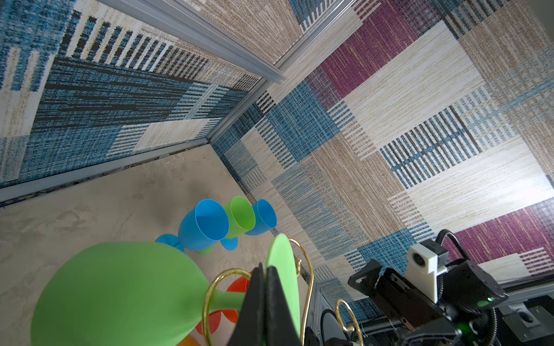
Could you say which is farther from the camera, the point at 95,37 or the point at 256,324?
the point at 95,37

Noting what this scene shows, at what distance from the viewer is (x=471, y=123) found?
559 millimetres

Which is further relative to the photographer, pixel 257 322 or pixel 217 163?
pixel 217 163

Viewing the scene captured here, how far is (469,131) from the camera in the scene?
0.564 meters

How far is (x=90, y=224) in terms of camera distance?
0.373 meters

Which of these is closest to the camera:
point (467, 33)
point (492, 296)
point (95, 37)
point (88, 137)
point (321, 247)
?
point (95, 37)

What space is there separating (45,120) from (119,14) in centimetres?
19.2

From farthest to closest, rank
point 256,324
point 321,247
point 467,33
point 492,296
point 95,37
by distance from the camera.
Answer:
1. point 321,247
2. point 467,33
3. point 492,296
4. point 95,37
5. point 256,324

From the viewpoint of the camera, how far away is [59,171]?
0.393 m

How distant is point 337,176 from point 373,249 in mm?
310

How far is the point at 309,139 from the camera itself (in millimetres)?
730

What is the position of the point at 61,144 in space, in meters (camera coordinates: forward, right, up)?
(0.344, -0.364, 0.038)

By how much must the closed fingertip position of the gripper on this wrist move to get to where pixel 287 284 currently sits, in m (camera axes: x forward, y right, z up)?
(0.034, 0.015, -0.021)

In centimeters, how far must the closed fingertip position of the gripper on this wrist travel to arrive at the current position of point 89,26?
31.9

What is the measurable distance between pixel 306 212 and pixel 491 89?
64.7 cm

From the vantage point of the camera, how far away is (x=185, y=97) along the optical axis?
49.0cm

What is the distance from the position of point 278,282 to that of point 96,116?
42.9cm

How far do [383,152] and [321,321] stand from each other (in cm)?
60.8

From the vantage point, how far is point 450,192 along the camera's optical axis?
62.1 centimetres

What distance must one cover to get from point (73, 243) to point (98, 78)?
0.884 ft

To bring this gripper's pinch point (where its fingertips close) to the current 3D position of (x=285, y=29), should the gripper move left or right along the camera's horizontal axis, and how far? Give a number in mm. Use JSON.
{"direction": "right", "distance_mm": 53}

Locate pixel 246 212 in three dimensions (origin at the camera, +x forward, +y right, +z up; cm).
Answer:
(51.1, -5.2, -11.0)

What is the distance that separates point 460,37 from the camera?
1.711 feet

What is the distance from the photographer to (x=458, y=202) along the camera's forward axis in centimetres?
62.2

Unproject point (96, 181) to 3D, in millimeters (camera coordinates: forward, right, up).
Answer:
(418, -365, -29)

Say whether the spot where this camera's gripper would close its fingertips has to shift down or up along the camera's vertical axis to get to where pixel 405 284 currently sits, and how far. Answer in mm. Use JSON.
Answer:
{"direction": "down", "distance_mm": 138}
